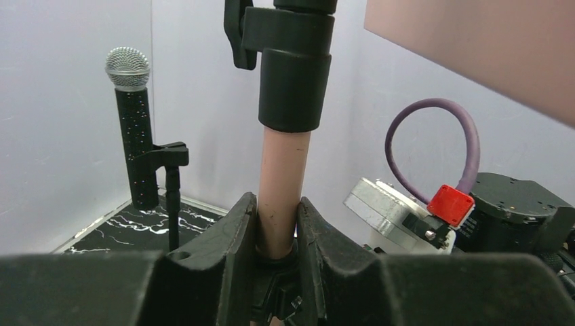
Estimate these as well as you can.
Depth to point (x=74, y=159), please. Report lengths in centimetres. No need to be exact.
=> Roughly 52 centimetres from the viewpoint.
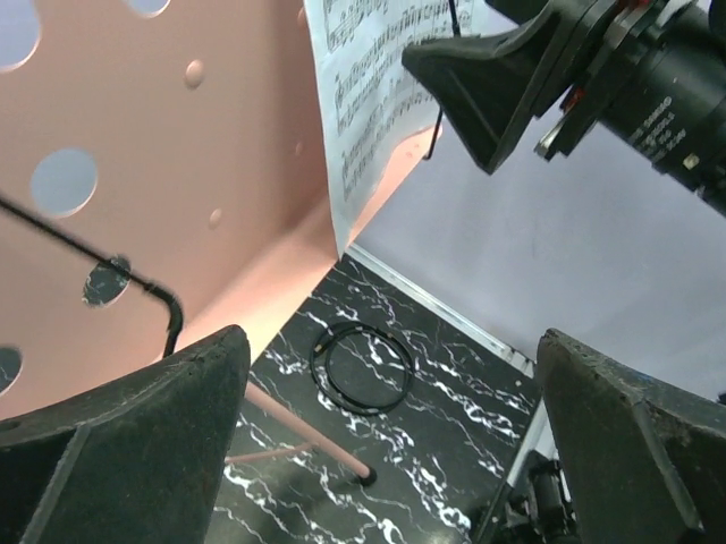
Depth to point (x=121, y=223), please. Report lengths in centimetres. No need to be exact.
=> Roughly 17 centimetres from the viewpoint.
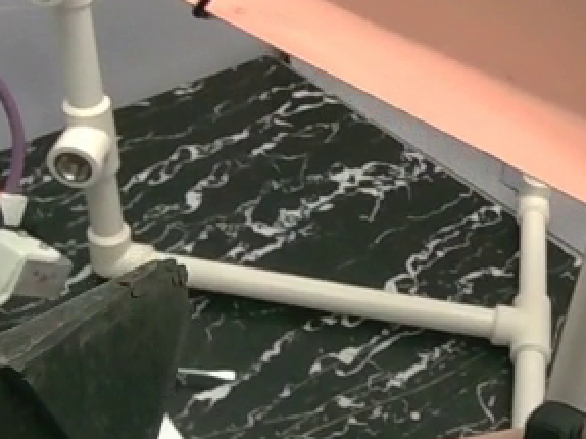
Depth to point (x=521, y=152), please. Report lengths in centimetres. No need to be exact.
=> Roughly 22 centimetres from the viewpoint.
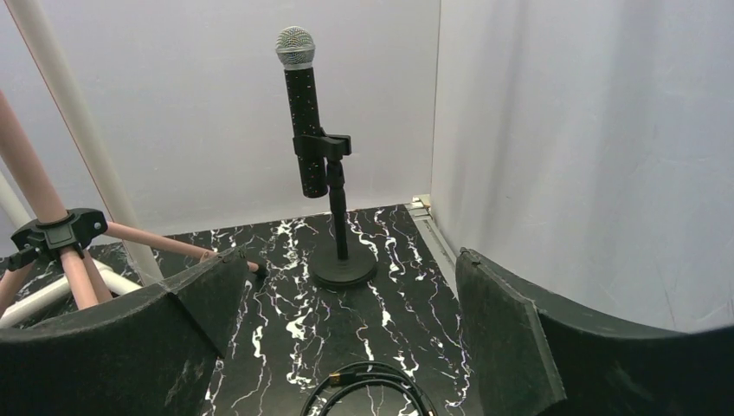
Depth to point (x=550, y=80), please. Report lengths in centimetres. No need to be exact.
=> Roughly 38 centimetres from the viewpoint.
